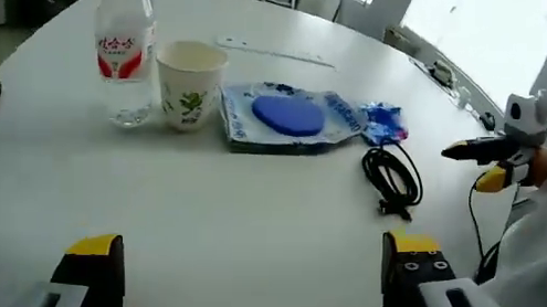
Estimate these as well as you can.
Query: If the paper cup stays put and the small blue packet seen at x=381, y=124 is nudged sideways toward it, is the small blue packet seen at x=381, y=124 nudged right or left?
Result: Left
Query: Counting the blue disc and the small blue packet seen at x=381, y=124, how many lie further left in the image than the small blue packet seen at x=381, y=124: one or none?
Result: One
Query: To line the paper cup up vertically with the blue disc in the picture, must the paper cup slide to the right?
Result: Yes
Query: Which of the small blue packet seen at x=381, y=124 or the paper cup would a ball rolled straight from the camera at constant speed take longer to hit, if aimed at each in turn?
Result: The small blue packet
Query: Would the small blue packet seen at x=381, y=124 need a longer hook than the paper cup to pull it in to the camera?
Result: Yes
